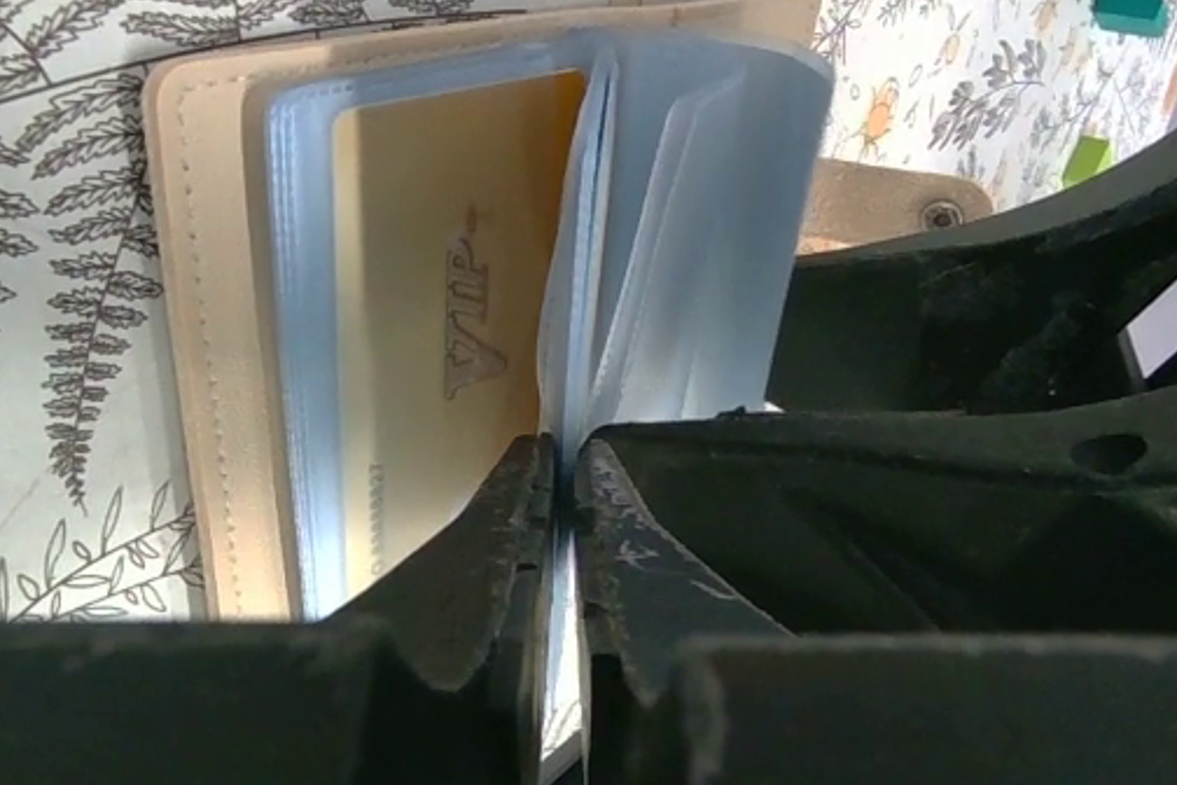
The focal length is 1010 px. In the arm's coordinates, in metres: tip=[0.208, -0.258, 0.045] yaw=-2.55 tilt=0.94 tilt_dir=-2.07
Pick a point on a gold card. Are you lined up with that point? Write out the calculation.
Gold card: at (456, 300)
Where the gripper would land if lowered straight down: (447, 405)
Offset right in the picture ≈ 0.005 m
Offset up in the picture ≈ 0.016 m
Picture right, in the arm's axes = (cos(yaw), sin(yaw)) = (cos(-2.55), sin(-2.55)) = (-0.830, -0.558)
Picture up, in the arm's axes = (-sin(yaw), cos(yaw)) = (0.558, -0.830)
Move = offset right × picture right + offset up × picture up = 0.005 × (-0.830, -0.558) + 0.016 × (0.558, -0.830) = (0.005, -0.016) m
Target = tip + move = (0.208, -0.258) + (0.005, -0.016) = (0.213, -0.274) m
Length of the move = √(0.005² + (-0.016)²) = 0.017 m
Lined up (within 0.02 m)? 0.017 < 0.02, so yes
